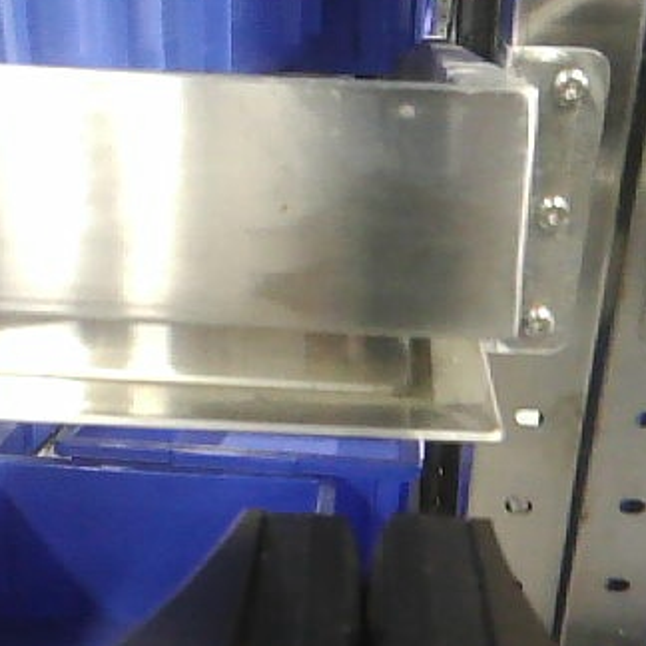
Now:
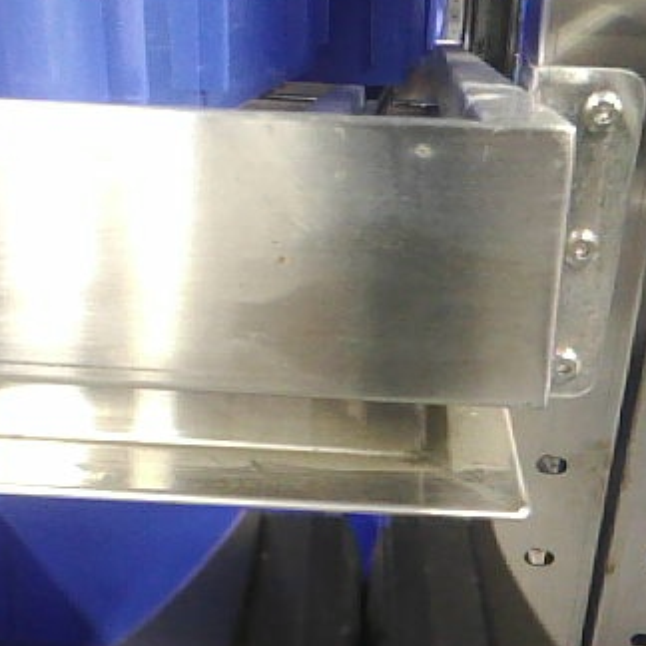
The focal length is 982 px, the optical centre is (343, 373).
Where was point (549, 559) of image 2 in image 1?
[527, 507]
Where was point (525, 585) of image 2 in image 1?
[506, 534]
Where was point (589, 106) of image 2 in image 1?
[558, 82]
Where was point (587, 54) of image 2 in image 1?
[555, 36]
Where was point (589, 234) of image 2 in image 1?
[560, 200]
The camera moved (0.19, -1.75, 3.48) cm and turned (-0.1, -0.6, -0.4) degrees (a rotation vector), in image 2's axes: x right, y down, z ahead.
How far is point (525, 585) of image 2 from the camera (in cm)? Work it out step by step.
Match in image 1: (506, 534)
Lens distortion: small
Without the rotation = (506, 534) rotated by (0.1, 0.6, 0.4) degrees = (515, 534)
Disparity in y = 534 − 585 = -51 px
Pixels from centre = 534 − 373 = 161 px
Depth = (focal length × move down − pixels from centre × move ahead) ÷ disparity = (982 × (-1.75) − 161 × 3.48) ÷ (-51) = (-1718.5 − 560.28) ÷ (-51) = -2278.78 ÷ (-51) = 44.7 cm
